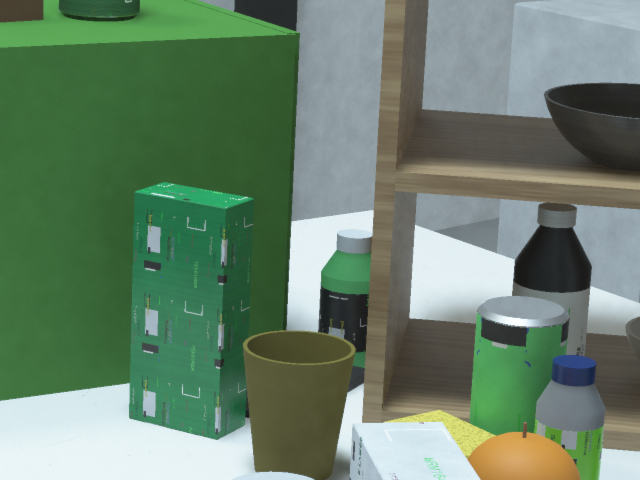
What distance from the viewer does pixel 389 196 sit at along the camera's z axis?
1.530 metres

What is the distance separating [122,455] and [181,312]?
0.115 metres

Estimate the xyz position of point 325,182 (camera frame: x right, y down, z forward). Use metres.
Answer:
(0.014, -0.151, 5.426)

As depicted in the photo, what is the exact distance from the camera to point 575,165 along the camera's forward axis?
1576mm

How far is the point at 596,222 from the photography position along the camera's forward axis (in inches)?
129.87

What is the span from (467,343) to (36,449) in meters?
0.419

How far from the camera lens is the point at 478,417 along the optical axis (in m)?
1.483

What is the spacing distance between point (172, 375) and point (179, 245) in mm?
101

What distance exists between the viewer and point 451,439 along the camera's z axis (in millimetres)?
1343

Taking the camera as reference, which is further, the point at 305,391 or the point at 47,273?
the point at 47,273

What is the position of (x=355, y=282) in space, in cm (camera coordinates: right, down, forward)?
(2.9, 3.5, 169.4)

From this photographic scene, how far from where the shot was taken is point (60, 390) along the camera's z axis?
1.622 metres

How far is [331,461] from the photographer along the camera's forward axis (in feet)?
4.819

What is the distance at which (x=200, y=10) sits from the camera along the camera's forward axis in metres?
1.752

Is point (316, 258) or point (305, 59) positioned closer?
point (316, 258)

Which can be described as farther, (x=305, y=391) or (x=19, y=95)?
(x=19, y=95)

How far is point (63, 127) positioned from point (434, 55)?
4100 millimetres
